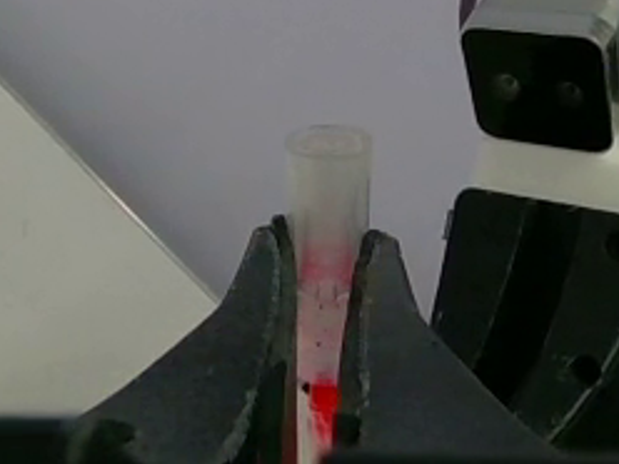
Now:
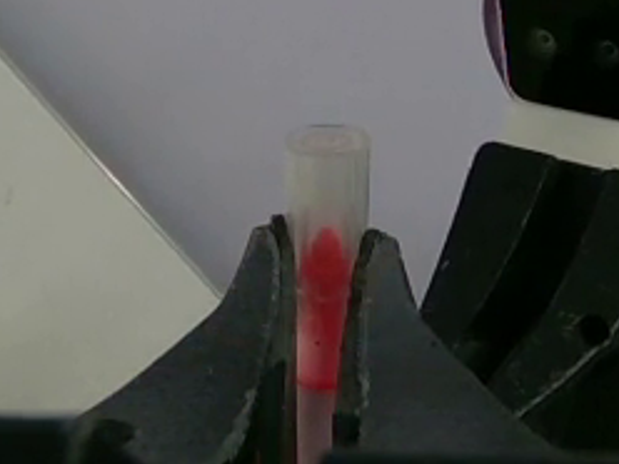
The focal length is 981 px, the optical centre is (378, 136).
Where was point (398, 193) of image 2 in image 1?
[401, 208]
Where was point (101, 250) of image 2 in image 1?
[115, 277]
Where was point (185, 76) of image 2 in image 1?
[190, 103]
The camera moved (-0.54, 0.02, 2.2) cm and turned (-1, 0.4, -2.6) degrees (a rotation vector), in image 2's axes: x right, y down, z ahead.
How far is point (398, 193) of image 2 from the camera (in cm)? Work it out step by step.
In image 1: (401, 208)
Lens distortion: small
Without the rotation = (401, 208) rotated by (1, -0.4, 2.6) degrees = (391, 192)
Disparity in x = 391 - 398 = -7 px, too small to triangulate
Estimated depth ≈ 84.1 cm
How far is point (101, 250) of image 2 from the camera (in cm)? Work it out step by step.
In image 1: (115, 277)
Lens distortion: small
Without the rotation = (115, 277) rotated by (1, -0.4, 2.6) degrees = (103, 248)
Disparity in x = 103 - 101 = 2 px, too small to triangulate
Estimated depth ≈ 74.0 cm
